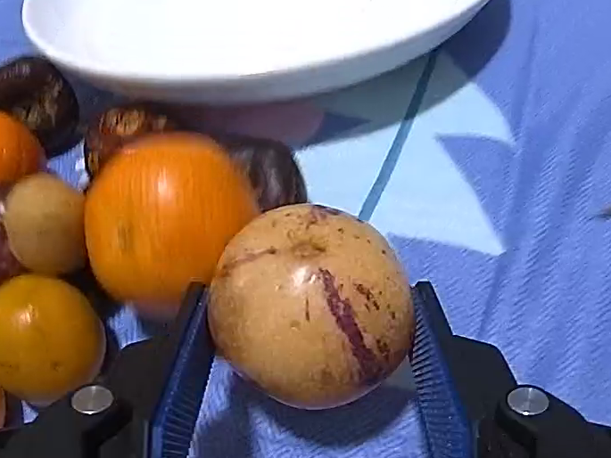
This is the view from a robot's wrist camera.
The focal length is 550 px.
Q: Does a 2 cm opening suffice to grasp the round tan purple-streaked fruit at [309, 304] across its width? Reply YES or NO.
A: NO
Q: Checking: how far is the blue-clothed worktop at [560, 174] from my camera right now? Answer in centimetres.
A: 18.5
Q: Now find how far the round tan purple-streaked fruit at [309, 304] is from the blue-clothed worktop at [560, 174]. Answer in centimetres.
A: 12.7
